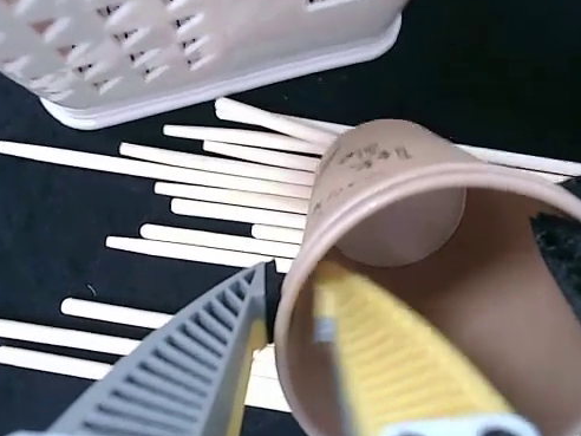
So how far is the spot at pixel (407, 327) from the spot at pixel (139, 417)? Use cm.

Taking depth into account, the spot at pixel (407, 327) and the spot at pixel (139, 417) are 4.8 centimeters apart.

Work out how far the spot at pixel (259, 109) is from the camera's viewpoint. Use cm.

In this image, the depth of the spot at pixel (259, 109) is roughly 20.9 centimeters.

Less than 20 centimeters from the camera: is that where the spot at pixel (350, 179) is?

yes

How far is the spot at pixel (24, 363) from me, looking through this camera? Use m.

In this image, the depth of the spot at pixel (24, 363) is roughly 0.197 meters.

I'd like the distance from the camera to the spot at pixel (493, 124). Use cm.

The spot at pixel (493, 124) appears at a camera distance of 21.5 centimeters.

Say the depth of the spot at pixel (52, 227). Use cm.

The camera sees the spot at pixel (52, 227) at a depth of 20.2 centimeters.

